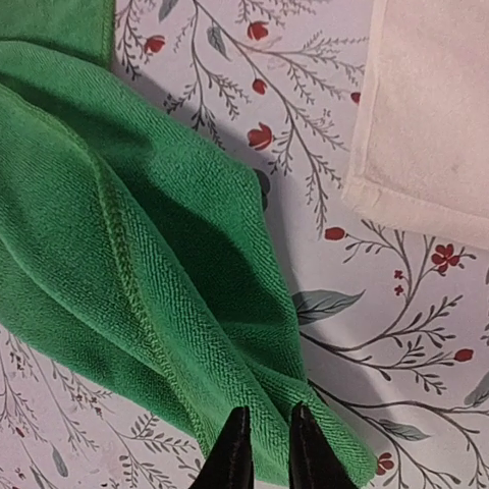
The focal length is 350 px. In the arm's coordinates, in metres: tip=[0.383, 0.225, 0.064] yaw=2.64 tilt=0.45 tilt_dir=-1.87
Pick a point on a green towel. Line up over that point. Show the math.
Green towel: at (108, 234)
Spot straight below the gripper: (279, 373)
Offset right in the picture ≈ -0.059 m
Offset up in the picture ≈ 0.056 m
Picture right, in the arm's axes = (cos(yaw), sin(yaw)) = (cos(2.64), sin(2.64)) = (-0.877, 0.481)
Picture up, in the arm's axes = (-sin(yaw), cos(yaw)) = (-0.481, -0.877)
Move = offset right × picture right + offset up × picture up = -0.059 × (-0.877, 0.481) + 0.056 × (-0.481, -0.877) = (0.025, -0.077) m
Target = tip + move = (0.383, 0.225) + (0.025, -0.077) = (0.408, 0.148) m
Length of the move = √(0.025² + (-0.077)²) = 0.081 m
Lined up before the move (within 0.02 m)? 0.081 ≥ 0.02, so no
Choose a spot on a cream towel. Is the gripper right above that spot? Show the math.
Cream towel: at (471, 143)
Spot straight below the gripper: (279, 373)
Offset right in the picture ≈ 0.089 m
Offset up in the picture ≈ 0.094 m
Picture right, in the arm's axes = (cos(yaw), sin(yaw)) = (cos(2.64), sin(2.64)) = (-0.877, 0.481)
Picture up, in the arm's axes = (-sin(yaw), cos(yaw)) = (-0.481, -0.877)
Move = offset right × picture right + offset up × picture up = 0.089 × (-0.877, 0.481) + 0.094 × (-0.481, -0.877) = (-0.123, -0.040) m
Target = tip + move = (0.383, 0.225) + (-0.123, -0.040) = (0.260, 0.185) m
Length of the move = √((-0.123)² + (-0.040)²) = 0.129 m
Lined up (within 0.02 m)? 0.129 ≥ 0.02, so no
